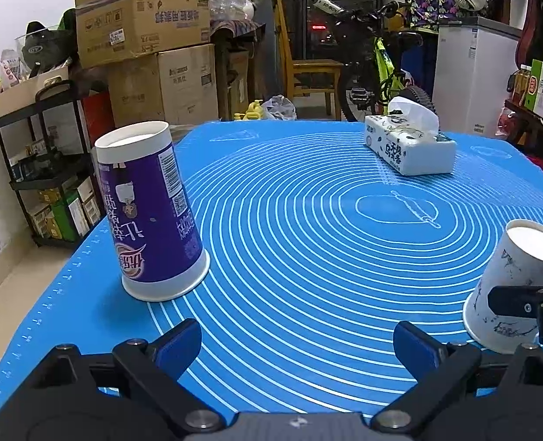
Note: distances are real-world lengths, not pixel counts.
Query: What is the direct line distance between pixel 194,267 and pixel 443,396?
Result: It comes to 21.1 centimetres.
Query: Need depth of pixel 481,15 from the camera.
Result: Pixel 481,15 sits about 142.8 centimetres away.
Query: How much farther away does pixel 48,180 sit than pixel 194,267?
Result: Approximately 61.4 centimetres.
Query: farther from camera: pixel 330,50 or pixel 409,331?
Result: Pixel 330,50, I'd say.
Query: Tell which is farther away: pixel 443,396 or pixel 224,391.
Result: Pixel 224,391 is farther.
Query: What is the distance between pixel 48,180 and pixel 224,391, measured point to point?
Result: Roughly 100.1 centimetres.
